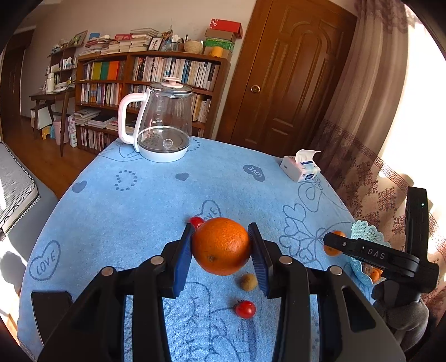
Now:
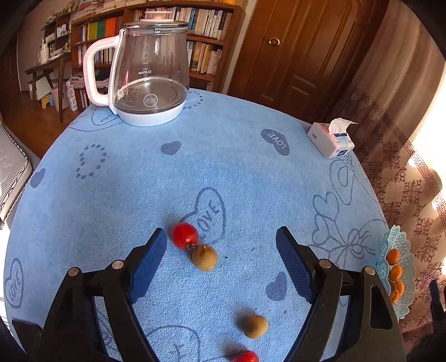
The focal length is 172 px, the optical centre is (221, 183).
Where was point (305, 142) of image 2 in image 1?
[278, 172]
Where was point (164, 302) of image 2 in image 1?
hidden
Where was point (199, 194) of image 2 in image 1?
[203, 203]
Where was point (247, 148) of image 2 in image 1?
[233, 177]
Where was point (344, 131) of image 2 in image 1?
[310, 160]
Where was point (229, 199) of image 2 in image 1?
[223, 207]
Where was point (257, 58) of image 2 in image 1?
[241, 105]
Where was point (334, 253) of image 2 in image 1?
[304, 242]
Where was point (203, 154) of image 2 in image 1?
[204, 181]
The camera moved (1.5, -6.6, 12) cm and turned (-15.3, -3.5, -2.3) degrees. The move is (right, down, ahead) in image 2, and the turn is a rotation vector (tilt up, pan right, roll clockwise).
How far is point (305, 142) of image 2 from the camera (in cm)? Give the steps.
Same point in image 1: (278, 172)
Lens distortion: too large to triangulate
Depth by eye ≈ 37.5 cm
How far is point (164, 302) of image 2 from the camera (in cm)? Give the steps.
Same point in image 1: hidden, so can't triangulate
Depth by eye ≈ 13.8 cm
